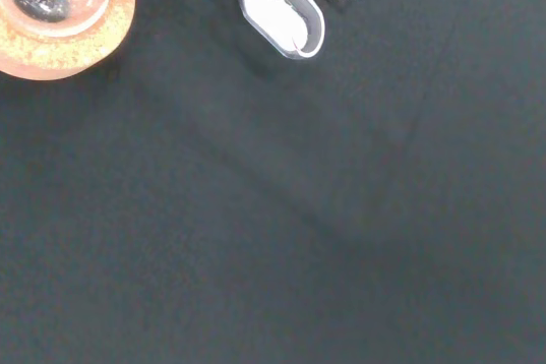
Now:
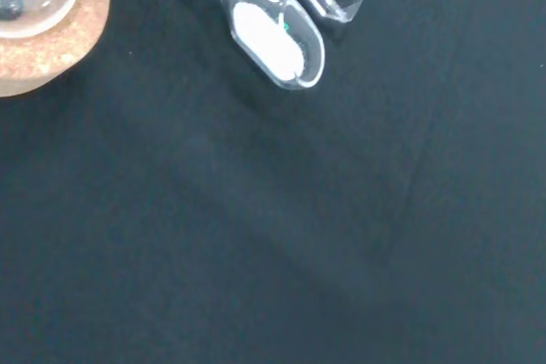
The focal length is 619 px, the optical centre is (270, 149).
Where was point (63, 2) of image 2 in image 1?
[99, 5]
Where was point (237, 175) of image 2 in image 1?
[248, 134]
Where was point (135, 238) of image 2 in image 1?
[163, 187]
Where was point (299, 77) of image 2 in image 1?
[300, 49]
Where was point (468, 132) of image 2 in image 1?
[467, 86]
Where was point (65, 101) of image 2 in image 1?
[104, 79]
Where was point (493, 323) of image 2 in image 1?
[483, 255]
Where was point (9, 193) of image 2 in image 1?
[65, 154]
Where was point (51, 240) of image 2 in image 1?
[98, 189]
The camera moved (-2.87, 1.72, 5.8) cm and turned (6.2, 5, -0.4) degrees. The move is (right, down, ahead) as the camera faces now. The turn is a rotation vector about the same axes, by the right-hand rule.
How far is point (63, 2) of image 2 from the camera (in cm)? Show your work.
In image 1: (99, 5)
Lens distortion: small
With the camera's turn undone = (99, 5) rotated by (-6.2, -5, 0.4) degrees = (44, 70)
Disparity in y = 70 − 2 = 68 px
Pixels from centre = 70 − 149 = -79 px
Depth = (focal length × move down − pixels from centre × move ahead) / disparity = (619 × 1.72 − (-79) × 5.8) / 68 = (1064.68 − (-458.2)) / 68 = 1522.88 / 68 = 22.4 cm
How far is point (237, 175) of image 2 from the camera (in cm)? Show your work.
In image 1: (248, 134)
Lens distortion: small
With the camera's turn undone = (248, 134) rotated by (-6.2, -5, 0.4) degrees = (193, 201)
Disparity in x = 193 − 237 = -44 px
Pixels from centre = 193 − 270 = -77 px
Depth = (focal length × move right − pixels from centre × move ahead) / disparity = (619 × (-2.87) − (-77) × 5.8) / (-44) = (-1776.53 − (-446.6)) / (-44) = -1329.93 / (-44) = 30.2 cm
